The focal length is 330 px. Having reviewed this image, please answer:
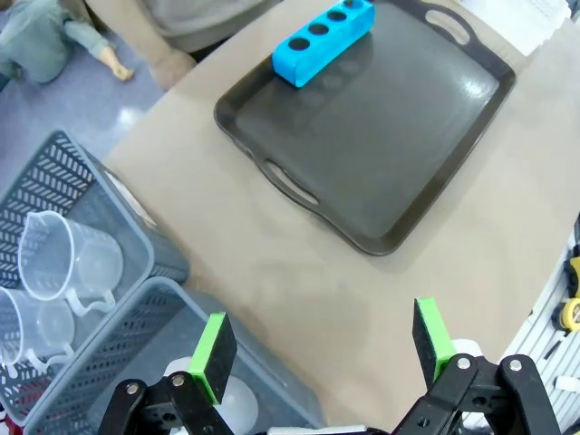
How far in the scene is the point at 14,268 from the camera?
0.366 meters

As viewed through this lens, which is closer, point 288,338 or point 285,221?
point 288,338

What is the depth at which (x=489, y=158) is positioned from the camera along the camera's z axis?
0.402 meters

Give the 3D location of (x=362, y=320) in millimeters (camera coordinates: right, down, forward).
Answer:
(82, 114, 370)

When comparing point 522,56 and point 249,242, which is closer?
point 249,242

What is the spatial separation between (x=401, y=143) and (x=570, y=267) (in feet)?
1.491

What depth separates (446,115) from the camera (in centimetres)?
41.1

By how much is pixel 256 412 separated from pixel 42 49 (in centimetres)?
209.4

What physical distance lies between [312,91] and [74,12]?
1961mm

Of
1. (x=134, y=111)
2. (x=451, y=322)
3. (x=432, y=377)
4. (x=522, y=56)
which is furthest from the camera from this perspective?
(x=134, y=111)

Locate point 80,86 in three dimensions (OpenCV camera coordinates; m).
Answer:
(-1.257, -0.807, 1.543)

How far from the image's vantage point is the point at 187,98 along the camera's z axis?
1.436 feet

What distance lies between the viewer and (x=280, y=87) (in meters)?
0.429

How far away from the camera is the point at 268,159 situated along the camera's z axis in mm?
402

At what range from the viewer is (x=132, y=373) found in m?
0.359

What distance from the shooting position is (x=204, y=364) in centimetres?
10.9

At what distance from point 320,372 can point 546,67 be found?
2.123ft

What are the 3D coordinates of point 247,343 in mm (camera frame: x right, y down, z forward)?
(-44, 118, 306)

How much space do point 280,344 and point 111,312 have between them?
19.6 cm

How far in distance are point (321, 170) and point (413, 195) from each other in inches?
4.72

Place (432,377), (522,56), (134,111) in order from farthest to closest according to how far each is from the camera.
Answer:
(134,111), (522,56), (432,377)

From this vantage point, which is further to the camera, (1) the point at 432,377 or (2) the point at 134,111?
(2) the point at 134,111

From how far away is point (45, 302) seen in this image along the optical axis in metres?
0.331
